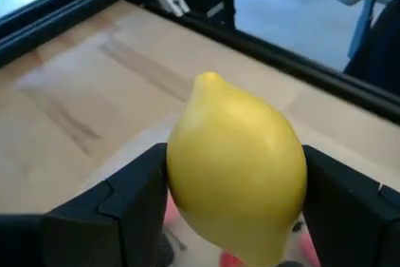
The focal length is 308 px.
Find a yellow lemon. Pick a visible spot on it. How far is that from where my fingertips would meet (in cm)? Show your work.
Where the fingertips would meet: at (234, 157), depth ≈ 11.0 cm
Yellow lemon: at (237, 178), depth ≈ 8.1 cm
Forward = object depth − fingertip depth = 8.1 − 11.0 = -2.9 cm
Right of the fingertips ≈ -0.2 cm
Down from the fingertips ≈ 0.1 cm
Straight-line distance = √(forward² + right² + down²) = √((-2.9)² + (-0.2)² + 0.1²) = 2.9 cm
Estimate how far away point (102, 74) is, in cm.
34.1
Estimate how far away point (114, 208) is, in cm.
6.2
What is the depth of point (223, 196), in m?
0.082
